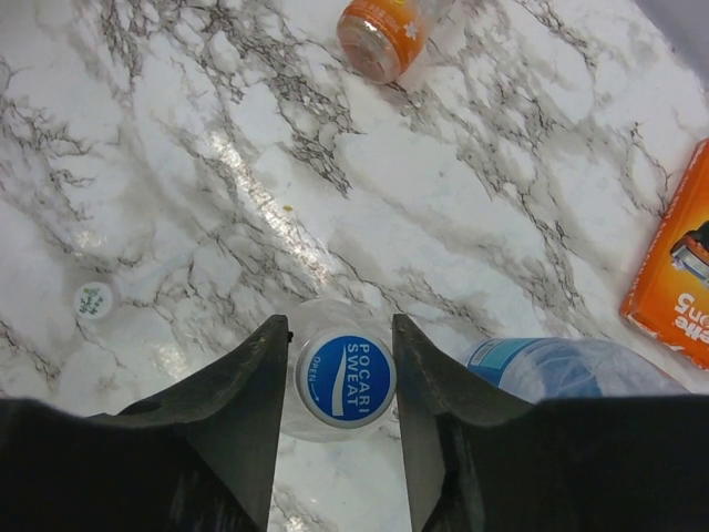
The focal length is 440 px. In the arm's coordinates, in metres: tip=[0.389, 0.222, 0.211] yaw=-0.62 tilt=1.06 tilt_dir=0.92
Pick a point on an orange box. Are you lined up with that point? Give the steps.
Orange box: at (666, 302)
Going straight down, the gripper lands at: (339, 325)
Offset right in the image ~ 0.255 m
Offset up in the image ~ 0.027 m
Image right, in the arm's axes = (cos(yaw), sin(yaw)) = (cos(-0.62), sin(-0.62)) = (0.814, -0.581)
Image up, in the arm's axes = (-sin(yaw), cos(yaw)) = (0.581, 0.814)
Move = offset right * image right + offset up * image up = 0.255 * (0.814, -0.581) + 0.027 * (0.581, 0.814) = (0.223, -0.126) m
Target = tip + move = (0.389, 0.222) + (0.223, -0.126) = (0.612, 0.096) m
Distance to move = sqrt(0.223**2 + (-0.126)**2) = 0.256 m
Lined up (within 0.02 m)? 0.256 >= 0.02, so no
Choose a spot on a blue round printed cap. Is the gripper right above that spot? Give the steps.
Blue round printed cap: at (346, 377)
Going straight down, the gripper lands at: (339, 325)
Offset right in the image ~ 0.001 m
Offset up in the image ~ -0.017 m
Image right, in the arm's axes = (cos(yaw), sin(yaw)) = (cos(-0.62), sin(-0.62)) = (0.814, -0.581)
Image up, in the arm's axes = (-sin(yaw), cos(yaw)) = (0.581, 0.814)
Move = offset right * image right + offset up * image up = 0.001 * (0.814, -0.581) + (-0.017) * (0.581, 0.814) = (-0.009, -0.014) m
Target = tip + move = (0.389, 0.222) + (-0.009, -0.014) = (0.380, 0.208) m
Distance to move = sqrt((-0.009)**2 + (-0.014)**2) = 0.017 m
Lined up (within 0.02 m)? 0.017 < 0.02, so yes
